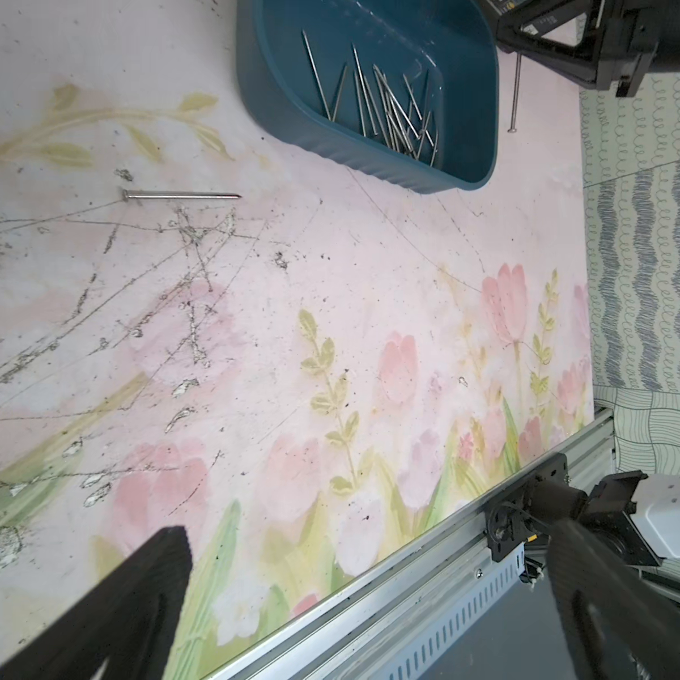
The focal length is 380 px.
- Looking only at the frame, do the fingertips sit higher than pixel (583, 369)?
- No.
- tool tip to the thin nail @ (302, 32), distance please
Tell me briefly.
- Close to 35.1 cm.
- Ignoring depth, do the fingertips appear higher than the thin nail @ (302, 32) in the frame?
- No.
